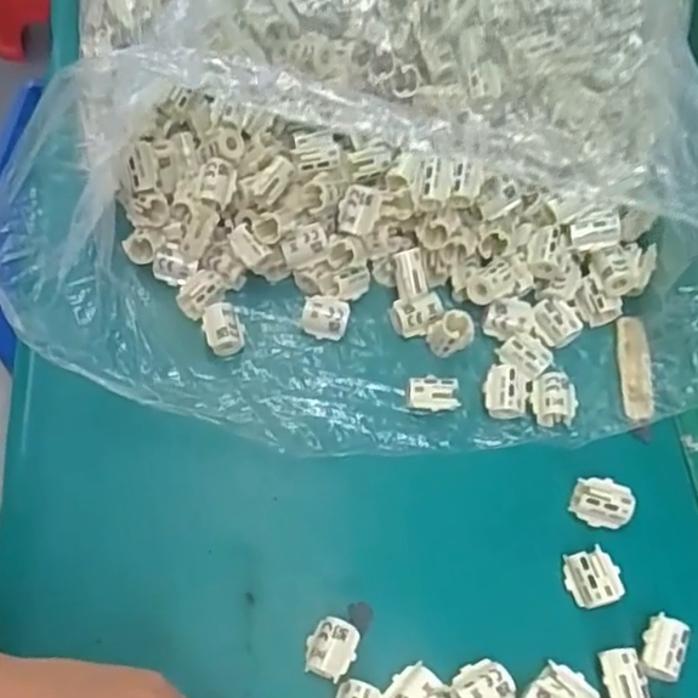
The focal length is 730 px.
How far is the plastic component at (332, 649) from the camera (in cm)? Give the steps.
Endpoints: (344, 619), (319, 676)
Actual size ≈ 2.4 cm
Size in pixels = sqrt((344 - 319)^2 + (676 - 619)^2) = 62 px
Distance from the camera = focal length * actual size / size in pixels = 730 * 2.4 / 62 = 28.3 cm
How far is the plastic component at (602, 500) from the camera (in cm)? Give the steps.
Endpoints: (568, 504), (636, 504)
Actual size ≈ 2.9 cm
Size in pixels = 636 - 568 = 68 px
Distance from the camera = focal length * actual size / size in pixels = 730 * 2.9 / 68 = 31.1 cm
